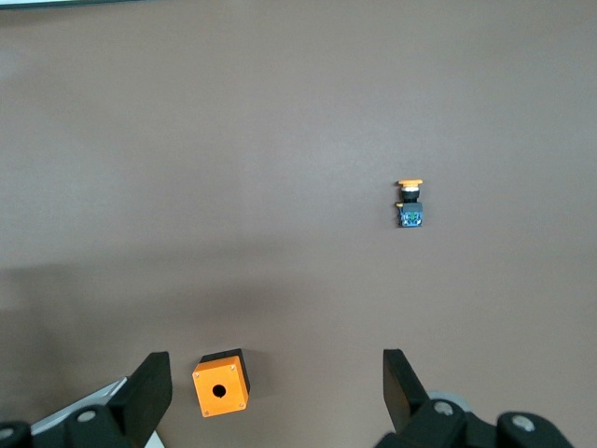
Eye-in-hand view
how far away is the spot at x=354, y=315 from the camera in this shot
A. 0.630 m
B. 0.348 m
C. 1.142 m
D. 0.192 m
A. 0.630 m
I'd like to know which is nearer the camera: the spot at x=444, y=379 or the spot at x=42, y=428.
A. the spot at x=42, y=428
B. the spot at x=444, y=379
A. the spot at x=42, y=428
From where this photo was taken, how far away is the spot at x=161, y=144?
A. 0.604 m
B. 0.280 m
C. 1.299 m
A. 0.604 m
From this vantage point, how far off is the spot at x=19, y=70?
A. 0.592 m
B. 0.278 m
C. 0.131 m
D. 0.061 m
A. 0.592 m
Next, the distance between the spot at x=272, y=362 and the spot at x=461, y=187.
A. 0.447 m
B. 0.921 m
A. 0.447 m
